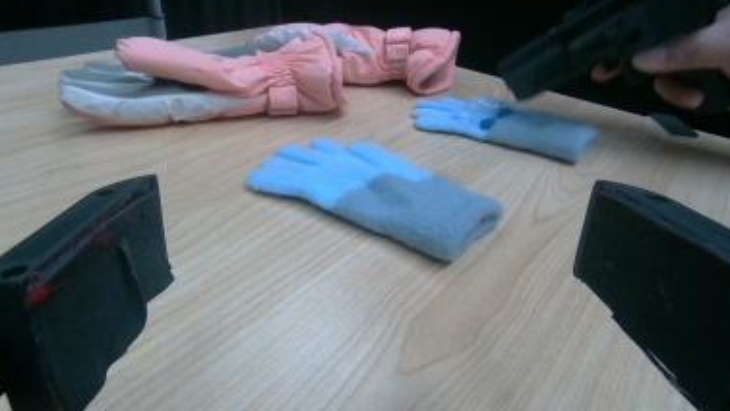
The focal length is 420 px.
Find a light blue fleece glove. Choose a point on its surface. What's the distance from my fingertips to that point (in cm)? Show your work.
Where the fingertips would meet: pixel (367, 206), depth ≈ 11.4 cm
Light blue fleece glove: pixel (357, 181), depth ≈ 23.1 cm
Ahead = object depth − fingertip depth = 23.1 − 11.4 = 11.7 cm
Right of the fingertips ≈ 0.5 cm
Down from the fingertips ≈ -0.6 cm
Straight-line distance = √(ahead² + right² + down²) = √(11.7² + 0.5² + (-0.6)²) = 11.7 cm
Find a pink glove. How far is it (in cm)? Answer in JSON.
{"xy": [287, 82], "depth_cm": 31.7}
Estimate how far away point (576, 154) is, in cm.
28.7
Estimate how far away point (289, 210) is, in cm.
22.7
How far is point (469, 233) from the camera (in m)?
0.20
